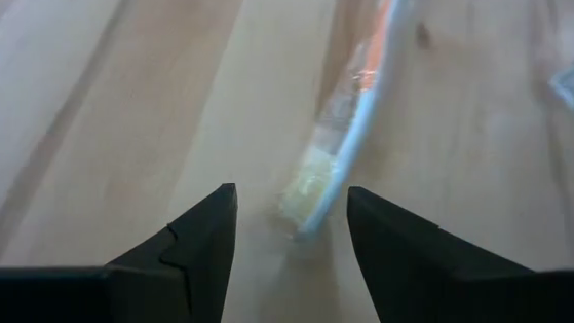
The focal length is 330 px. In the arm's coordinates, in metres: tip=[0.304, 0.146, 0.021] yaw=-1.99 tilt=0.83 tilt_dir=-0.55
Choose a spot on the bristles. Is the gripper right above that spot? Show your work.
Bristles: at (308, 188)
Where the gripper would land: (285, 210)
Gap right in the picture ≈ 0.009 m
Gap up in the picture ≈ 0.009 m
Picture right, in the arm's axes = (cos(yaw), sin(yaw)) = (cos(-1.99), sin(-1.99)) = (-0.407, -0.913)
Picture up, in the arm's axes = (-sin(yaw), cos(yaw)) = (0.913, -0.407)
Move = gap right × picture right + gap up × picture up = 0.009 × (-0.407, -0.913) + 0.009 × (0.913, -0.407) = (0.005, -0.012) m
Target = tip + move = (0.304, 0.146) + (0.005, -0.012) = (0.309, 0.134) m
Length of the move = √(0.005² + (-0.012)²) = 0.013 m
Lined up (within 0.02 m)? 0.013 < 0.02, so yes
